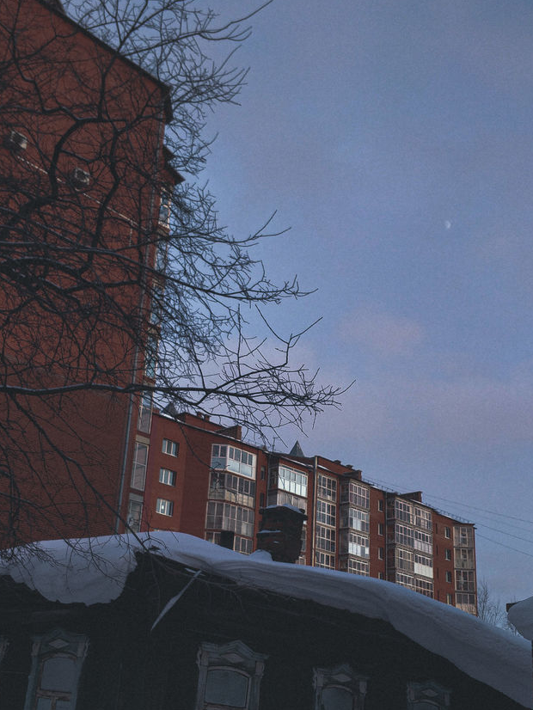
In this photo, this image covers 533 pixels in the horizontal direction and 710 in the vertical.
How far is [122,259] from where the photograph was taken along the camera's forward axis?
5.26 meters

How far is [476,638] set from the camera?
9989 mm

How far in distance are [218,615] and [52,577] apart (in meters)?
2.19

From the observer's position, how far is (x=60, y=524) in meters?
18.0

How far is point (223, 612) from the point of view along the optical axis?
31.4 ft

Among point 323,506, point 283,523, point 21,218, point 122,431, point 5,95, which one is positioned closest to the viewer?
point 21,218

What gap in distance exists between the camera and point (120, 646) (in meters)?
8.81

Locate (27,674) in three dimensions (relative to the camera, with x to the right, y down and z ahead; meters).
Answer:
(-3.30, 4.41, 10.21)

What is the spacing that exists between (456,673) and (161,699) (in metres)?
6.29

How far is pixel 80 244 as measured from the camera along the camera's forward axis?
5.12 metres

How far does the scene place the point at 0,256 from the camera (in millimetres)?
5023

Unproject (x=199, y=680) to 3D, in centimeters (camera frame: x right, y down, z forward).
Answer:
(-84, 410, 932)

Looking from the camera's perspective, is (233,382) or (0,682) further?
(0,682)

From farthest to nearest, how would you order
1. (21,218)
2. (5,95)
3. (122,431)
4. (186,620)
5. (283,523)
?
(122,431), (283,523), (186,620), (5,95), (21,218)

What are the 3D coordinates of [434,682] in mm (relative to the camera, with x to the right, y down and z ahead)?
(2798, 5445, 12339)

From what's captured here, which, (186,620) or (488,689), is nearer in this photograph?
(186,620)

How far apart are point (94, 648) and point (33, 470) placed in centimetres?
442

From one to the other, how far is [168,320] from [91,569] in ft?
13.3

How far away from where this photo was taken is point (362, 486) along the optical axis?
72887mm

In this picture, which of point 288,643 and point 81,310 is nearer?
point 81,310

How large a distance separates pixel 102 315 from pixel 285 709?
691 cm

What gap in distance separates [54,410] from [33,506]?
2.73 ft

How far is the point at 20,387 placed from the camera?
5274mm
